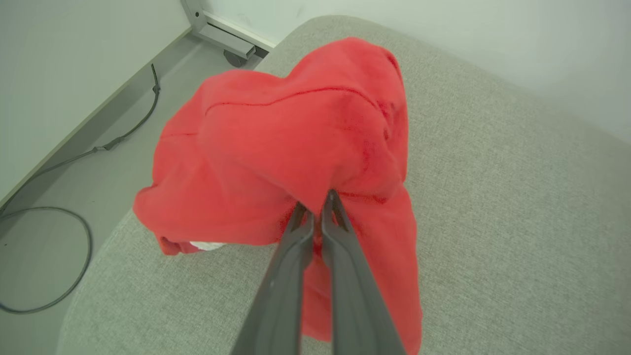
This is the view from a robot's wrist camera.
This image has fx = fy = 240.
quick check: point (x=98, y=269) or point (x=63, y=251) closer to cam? point (x=98, y=269)
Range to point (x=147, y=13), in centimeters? roughly 53.8 cm
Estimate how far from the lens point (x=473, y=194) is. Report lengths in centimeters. roughly 20.4 cm
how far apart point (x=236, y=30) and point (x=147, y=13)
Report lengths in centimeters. roughly 21.5 cm
